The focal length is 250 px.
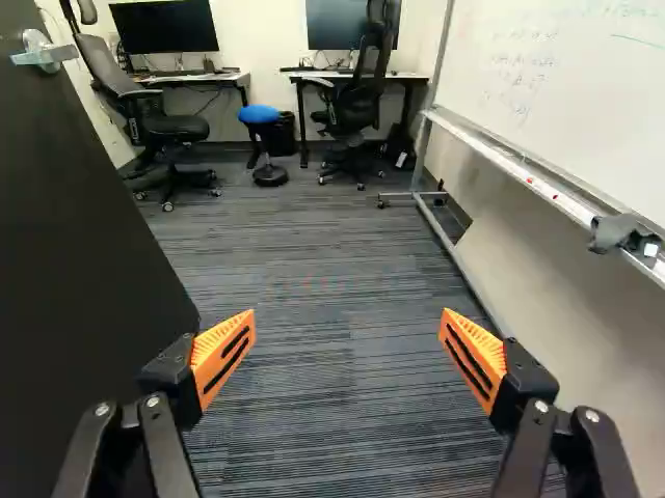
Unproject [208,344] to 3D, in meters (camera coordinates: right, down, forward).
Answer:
(-0.074, 0.047, 0.136)

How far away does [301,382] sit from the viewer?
0.948 m

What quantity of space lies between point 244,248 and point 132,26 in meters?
2.263

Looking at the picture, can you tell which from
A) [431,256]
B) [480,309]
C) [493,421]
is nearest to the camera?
[493,421]

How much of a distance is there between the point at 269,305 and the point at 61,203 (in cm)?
82.2

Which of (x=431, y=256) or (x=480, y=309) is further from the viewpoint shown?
(x=431, y=256)

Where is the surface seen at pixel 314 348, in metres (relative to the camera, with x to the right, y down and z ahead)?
(-0.118, 0.381, 1.056)

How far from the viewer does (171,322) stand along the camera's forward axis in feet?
2.954

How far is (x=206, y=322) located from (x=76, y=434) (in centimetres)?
120.2

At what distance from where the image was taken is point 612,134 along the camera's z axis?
56.8 centimetres

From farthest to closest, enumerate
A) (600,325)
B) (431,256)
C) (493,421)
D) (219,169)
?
1. (219,169)
2. (431,256)
3. (600,325)
4. (493,421)

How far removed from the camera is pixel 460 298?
126.5 centimetres

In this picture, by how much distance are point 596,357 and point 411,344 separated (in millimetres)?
587

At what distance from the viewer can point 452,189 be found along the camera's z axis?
1.894 meters

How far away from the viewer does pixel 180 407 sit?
110mm

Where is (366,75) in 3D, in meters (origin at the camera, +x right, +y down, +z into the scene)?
(0.176, -1.323, 1.756)

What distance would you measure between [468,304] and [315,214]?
1.203 meters

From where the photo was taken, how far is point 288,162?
8.795 feet

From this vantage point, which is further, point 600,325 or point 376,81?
point 376,81

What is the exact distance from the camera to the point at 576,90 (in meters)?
0.649

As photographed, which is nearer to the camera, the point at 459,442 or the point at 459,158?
the point at 459,442

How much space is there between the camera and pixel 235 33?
2233 millimetres

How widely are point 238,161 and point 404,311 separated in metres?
2.477
